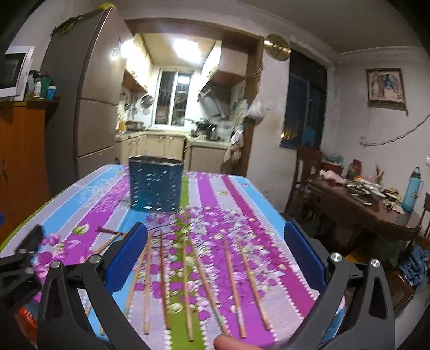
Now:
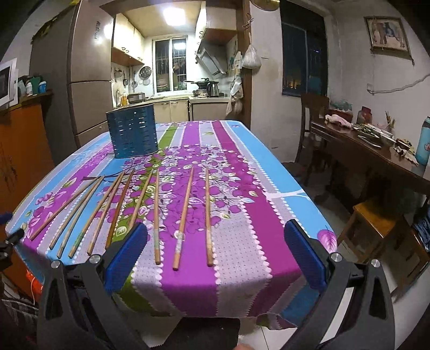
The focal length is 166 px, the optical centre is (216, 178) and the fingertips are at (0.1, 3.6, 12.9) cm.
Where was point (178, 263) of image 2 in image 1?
[244, 333]
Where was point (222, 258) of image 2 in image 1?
[275, 322]
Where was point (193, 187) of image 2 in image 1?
[232, 261]
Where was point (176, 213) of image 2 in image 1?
[226, 288]
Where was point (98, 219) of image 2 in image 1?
[141, 292]
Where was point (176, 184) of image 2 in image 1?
[214, 256]
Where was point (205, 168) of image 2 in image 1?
[236, 240]
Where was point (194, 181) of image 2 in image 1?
[231, 254]
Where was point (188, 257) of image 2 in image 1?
[248, 325]
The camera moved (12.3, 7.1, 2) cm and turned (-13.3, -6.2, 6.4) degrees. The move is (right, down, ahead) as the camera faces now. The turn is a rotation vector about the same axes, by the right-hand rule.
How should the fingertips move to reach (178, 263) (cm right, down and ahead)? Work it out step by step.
Match in image 1: (244, 333)
Lens distortion: too large to triangulate
Depth ≈ 16.8 cm
Right of the camera ≈ -4.4 cm
Down from the camera ≈ 9.8 cm
From the fingertips = (right, down, depth) - fingertips = (-4.4, 9.8, 16.8) - (0.1, 3.6, 12.9) = (-4.5, 6.2, 3.9) cm
If I closed now, would that point be between the fingertips? no
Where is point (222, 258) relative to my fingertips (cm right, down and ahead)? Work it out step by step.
Match in image 1: (275, 322)
Lens distortion: too large to triangulate
Depth ≈ 17.9 cm
Right of the camera ≈ 0.8 cm
Down from the camera ≈ 9.5 cm
From the fingertips = (right, down, depth) - fingertips = (0.8, 9.5, 17.9) - (0.1, 3.6, 12.9) = (0.7, 5.9, 5.0) cm
If I closed now, would that point be between the fingertips? no
